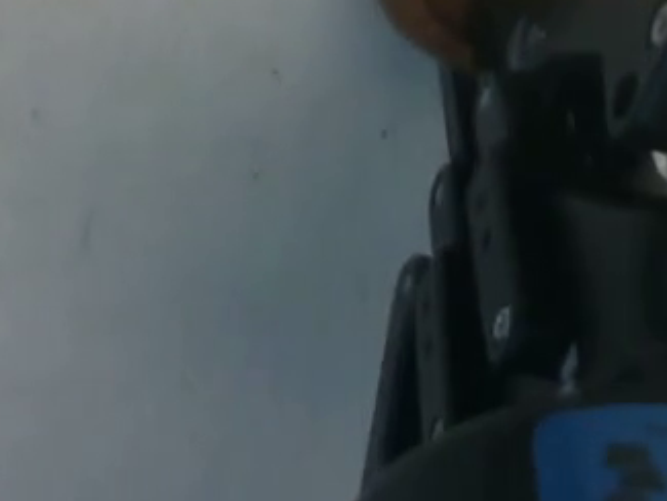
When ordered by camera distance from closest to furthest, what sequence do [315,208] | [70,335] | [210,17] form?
[210,17]
[315,208]
[70,335]

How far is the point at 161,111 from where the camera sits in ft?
0.993

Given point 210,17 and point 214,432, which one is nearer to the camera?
point 210,17

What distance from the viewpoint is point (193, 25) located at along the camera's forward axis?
0.288 meters

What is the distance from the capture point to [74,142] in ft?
1.015

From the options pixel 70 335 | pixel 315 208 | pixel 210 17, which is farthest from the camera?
pixel 70 335

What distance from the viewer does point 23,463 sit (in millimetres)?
377

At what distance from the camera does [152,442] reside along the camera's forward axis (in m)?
0.371

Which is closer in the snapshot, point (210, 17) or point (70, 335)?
point (210, 17)

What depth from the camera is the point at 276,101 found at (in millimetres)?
300

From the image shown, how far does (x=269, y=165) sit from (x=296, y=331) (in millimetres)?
55

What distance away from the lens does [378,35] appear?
0.288m

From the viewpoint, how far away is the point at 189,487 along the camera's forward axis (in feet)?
1.251

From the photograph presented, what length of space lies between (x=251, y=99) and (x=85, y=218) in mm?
57

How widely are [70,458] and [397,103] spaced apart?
6.13 inches

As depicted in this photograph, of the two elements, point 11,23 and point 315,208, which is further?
point 315,208

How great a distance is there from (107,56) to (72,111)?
18 millimetres

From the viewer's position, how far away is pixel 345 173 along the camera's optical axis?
0.311 meters

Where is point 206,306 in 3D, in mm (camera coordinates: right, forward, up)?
(-35, 339, -15)

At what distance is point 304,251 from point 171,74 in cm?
6.0

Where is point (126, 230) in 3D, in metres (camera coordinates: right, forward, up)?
(-0.054, 0.325, 0.005)

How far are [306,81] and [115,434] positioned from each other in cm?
13.2

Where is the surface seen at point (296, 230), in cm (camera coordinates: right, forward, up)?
(-1.0, 32.2, 0.5)
